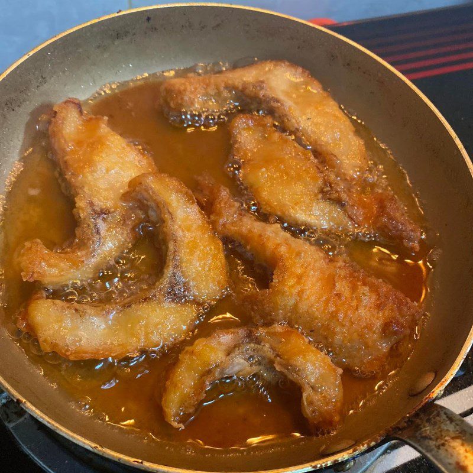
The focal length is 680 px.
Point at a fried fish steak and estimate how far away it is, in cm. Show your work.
Pixel: (306, 126)
Edge pixels: (175, 78), (421, 233)
Size in the image = sqrt((421 - 175)**2 + (233 - 78)**2) = 291 px
True size ~ 14.0 cm
Depth = focal length * true size / size in the image = 680 * 14.0 / 291 = 32.7 cm
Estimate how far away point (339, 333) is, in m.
0.271
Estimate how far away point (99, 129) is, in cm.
30.9
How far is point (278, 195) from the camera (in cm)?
30.3
